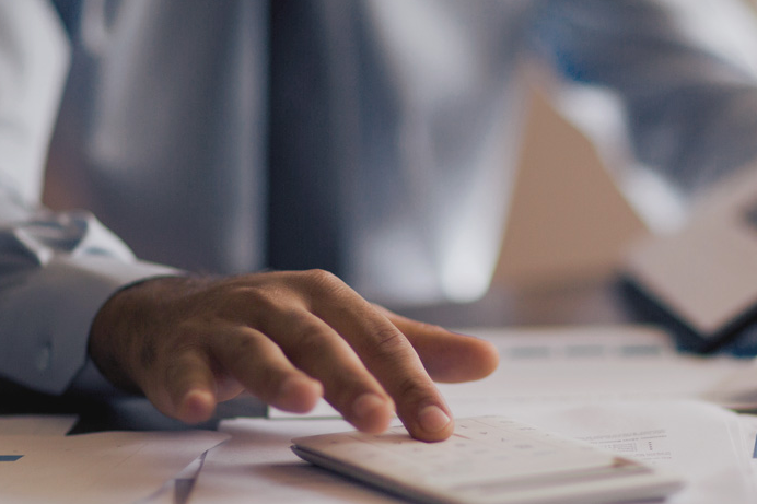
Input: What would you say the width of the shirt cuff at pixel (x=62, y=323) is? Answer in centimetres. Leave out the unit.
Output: 7.0
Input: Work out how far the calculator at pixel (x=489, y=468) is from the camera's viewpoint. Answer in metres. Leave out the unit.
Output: 0.507
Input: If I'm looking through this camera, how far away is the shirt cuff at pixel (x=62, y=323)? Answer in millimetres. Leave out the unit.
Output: 666
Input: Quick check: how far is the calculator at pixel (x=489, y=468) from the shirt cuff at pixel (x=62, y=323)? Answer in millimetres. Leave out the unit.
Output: 264
